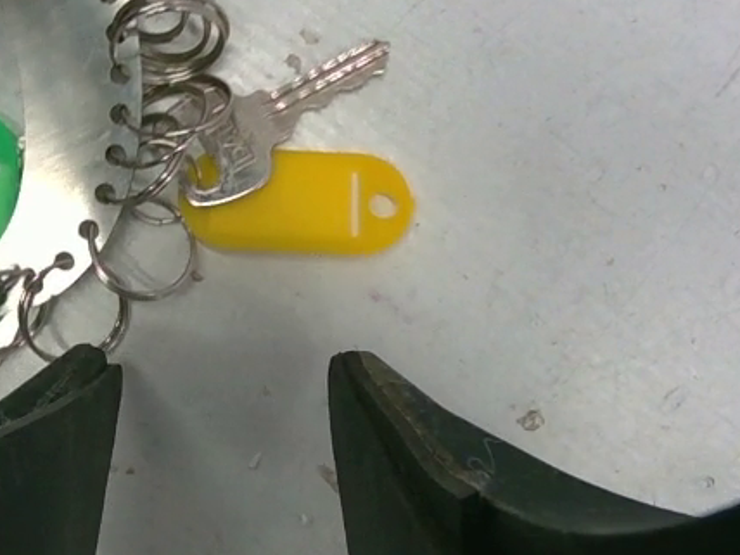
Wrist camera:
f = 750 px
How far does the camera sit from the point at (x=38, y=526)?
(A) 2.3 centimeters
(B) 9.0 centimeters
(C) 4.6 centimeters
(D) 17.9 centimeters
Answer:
(B) 9.0 centimeters
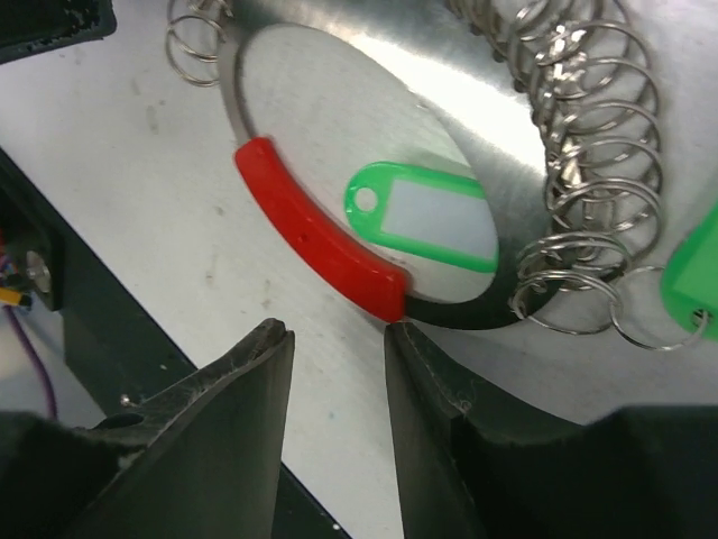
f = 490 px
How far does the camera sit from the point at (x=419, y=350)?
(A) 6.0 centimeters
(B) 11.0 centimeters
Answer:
(B) 11.0 centimeters
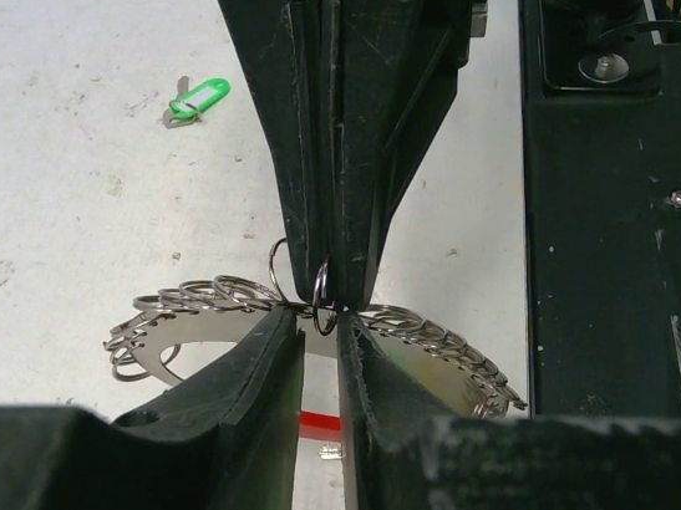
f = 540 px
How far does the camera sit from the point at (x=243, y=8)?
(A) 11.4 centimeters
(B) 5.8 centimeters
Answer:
(A) 11.4 centimeters
